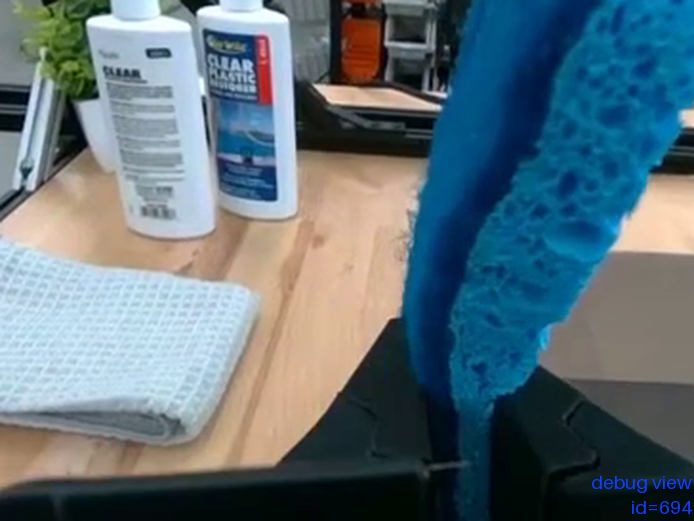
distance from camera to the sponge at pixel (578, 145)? Roughly 61mm
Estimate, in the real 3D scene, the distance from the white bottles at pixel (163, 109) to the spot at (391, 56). Roughly 2234mm
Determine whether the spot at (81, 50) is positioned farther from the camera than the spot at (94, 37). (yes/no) Yes
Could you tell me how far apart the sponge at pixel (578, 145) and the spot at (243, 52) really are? Roughly 376mm
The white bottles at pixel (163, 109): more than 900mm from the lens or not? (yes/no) No
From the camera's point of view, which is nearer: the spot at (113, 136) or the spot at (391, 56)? The spot at (113, 136)
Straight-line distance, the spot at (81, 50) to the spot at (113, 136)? Roughly 102mm
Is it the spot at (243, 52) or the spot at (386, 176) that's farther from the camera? The spot at (386, 176)
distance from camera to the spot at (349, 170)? Roughly 543mm
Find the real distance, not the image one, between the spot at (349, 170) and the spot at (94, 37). Roughly 233mm
